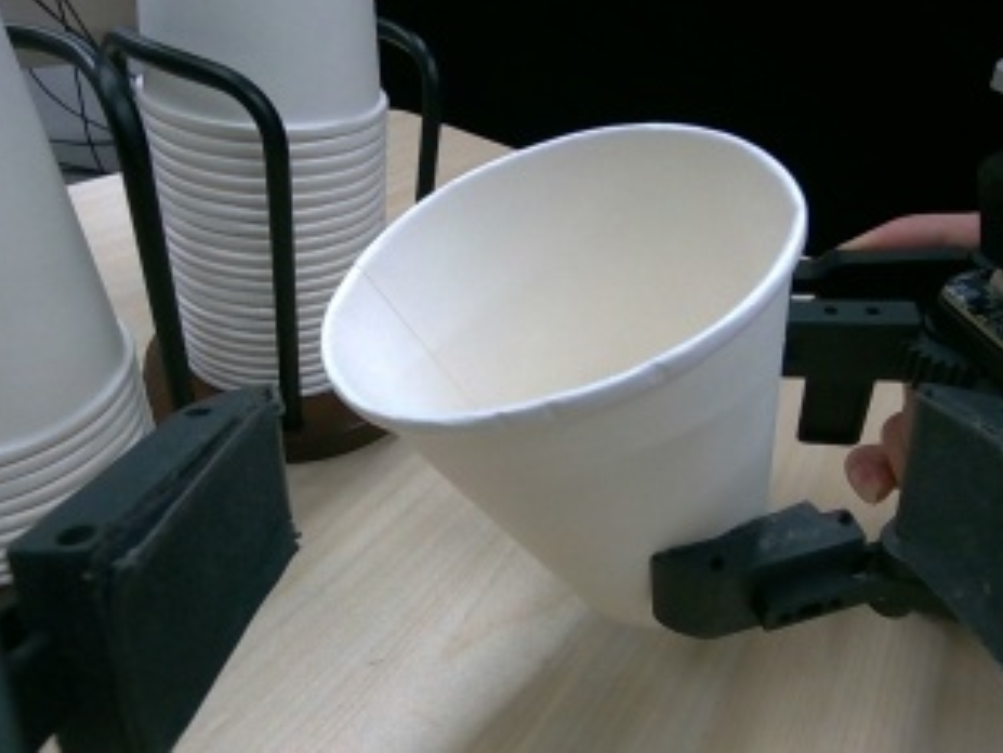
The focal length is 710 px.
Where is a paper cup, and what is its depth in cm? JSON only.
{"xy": [556, 322], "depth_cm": 16.1}
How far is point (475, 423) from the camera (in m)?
0.099
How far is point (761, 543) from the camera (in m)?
0.133
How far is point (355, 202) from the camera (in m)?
0.226
